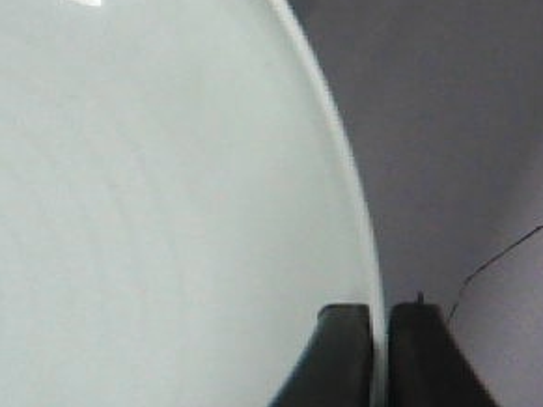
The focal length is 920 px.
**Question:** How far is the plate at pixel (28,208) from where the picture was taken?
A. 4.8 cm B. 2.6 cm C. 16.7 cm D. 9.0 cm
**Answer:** C.

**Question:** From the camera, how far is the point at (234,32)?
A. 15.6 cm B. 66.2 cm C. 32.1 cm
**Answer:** A.

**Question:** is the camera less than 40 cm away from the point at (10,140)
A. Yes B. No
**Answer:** A.

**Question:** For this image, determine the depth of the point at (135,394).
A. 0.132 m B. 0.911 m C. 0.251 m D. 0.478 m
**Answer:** A.

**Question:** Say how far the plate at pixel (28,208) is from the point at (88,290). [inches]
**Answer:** 0.7 in

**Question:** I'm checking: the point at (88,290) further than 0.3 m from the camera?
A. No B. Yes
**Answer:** A.

